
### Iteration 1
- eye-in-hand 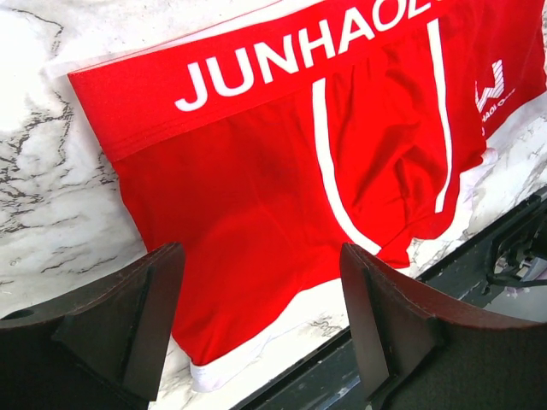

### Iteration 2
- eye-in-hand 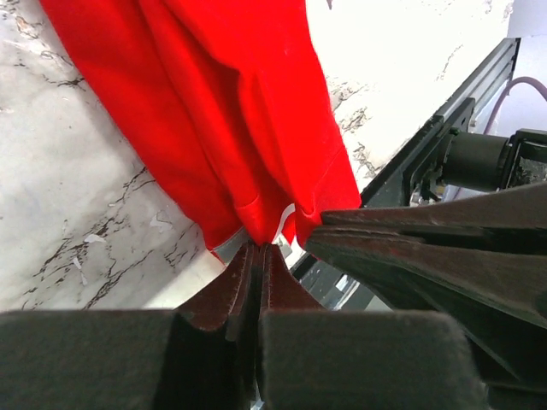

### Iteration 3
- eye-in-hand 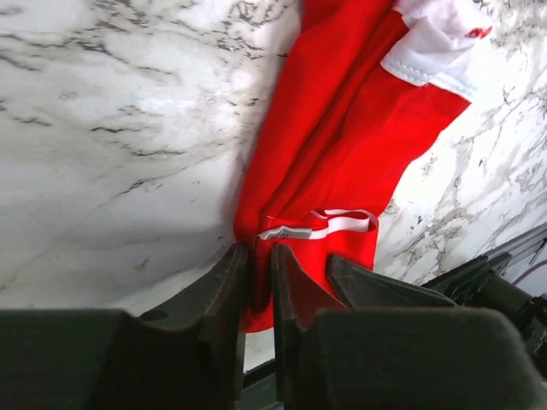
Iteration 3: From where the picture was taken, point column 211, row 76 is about 109 millimeters away.
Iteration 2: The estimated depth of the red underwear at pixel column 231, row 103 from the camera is 118 millimeters.
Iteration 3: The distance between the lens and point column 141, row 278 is 133 millimeters.
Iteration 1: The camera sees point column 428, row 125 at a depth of 235 millimeters.
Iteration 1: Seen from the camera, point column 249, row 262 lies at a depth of 196 millimeters.
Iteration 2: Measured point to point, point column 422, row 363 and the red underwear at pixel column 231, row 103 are 106 millimeters apart.
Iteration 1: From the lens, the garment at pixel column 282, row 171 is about 188 millimeters away.
